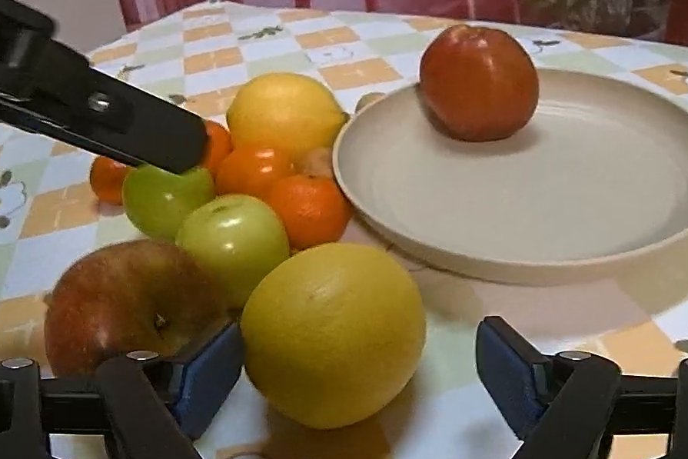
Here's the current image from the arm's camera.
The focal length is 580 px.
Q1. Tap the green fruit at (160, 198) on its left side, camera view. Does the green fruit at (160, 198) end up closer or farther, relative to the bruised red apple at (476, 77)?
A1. closer

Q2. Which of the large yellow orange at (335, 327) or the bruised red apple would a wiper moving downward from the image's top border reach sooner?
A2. the bruised red apple

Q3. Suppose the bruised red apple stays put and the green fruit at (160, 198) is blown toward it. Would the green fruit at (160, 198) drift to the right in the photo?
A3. yes

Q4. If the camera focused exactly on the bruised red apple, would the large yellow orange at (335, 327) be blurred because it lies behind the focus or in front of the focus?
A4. in front of the focus

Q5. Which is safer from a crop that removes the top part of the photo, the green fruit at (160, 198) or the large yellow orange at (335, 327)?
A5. the large yellow orange

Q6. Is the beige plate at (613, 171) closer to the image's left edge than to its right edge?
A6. no

